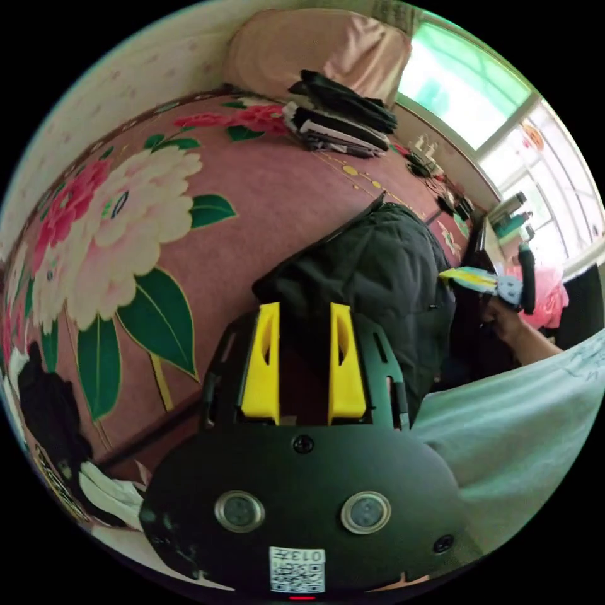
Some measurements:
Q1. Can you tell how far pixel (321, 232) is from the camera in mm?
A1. 373 mm

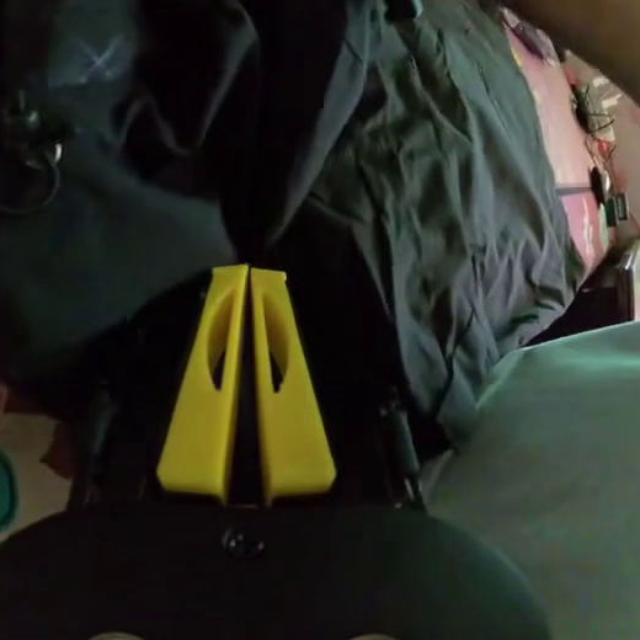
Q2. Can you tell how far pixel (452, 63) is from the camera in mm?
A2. 336 mm

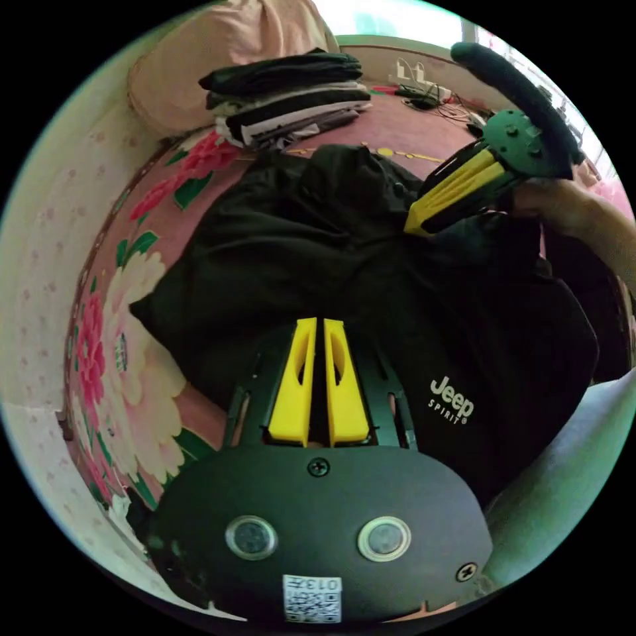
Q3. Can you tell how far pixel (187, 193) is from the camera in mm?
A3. 389 mm

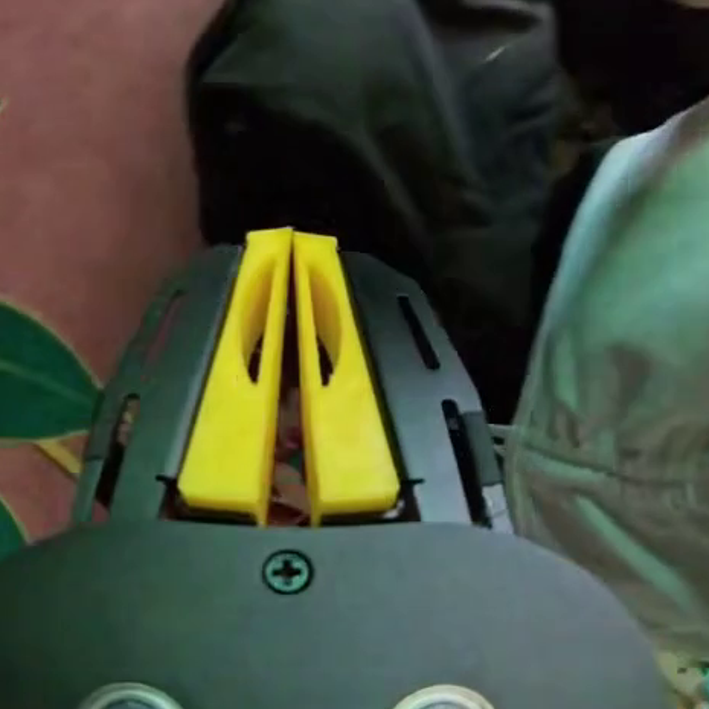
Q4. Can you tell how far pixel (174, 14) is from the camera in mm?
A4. 291 mm

